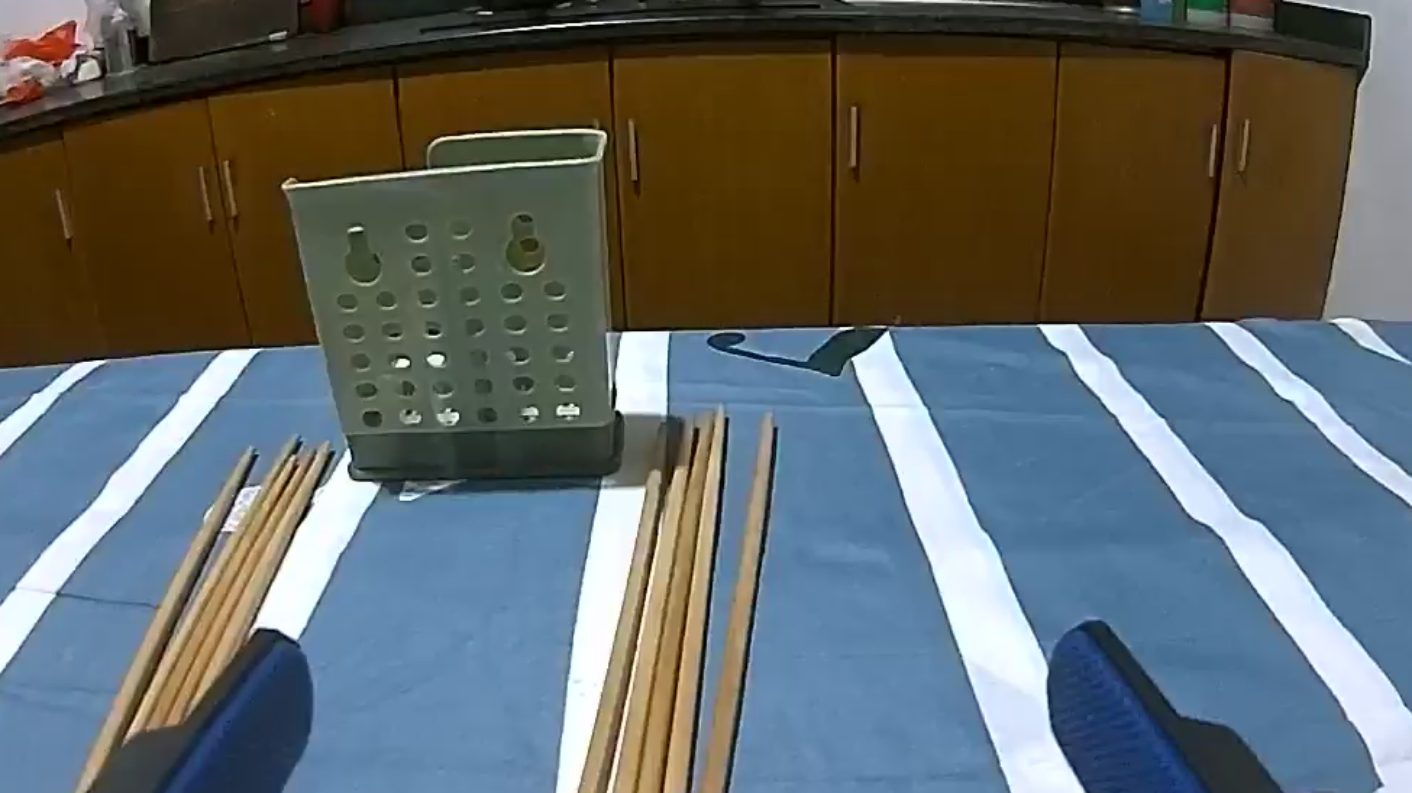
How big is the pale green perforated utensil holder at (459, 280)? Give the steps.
Real size ≈ 15.7 cm
Edge pixels: (443, 138), (460, 478)
Apparent size = √((460 - 443)² + (478 - 138)²) = 340 px
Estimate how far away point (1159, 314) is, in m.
1.64
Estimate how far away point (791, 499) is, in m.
0.38
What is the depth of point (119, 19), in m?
1.74
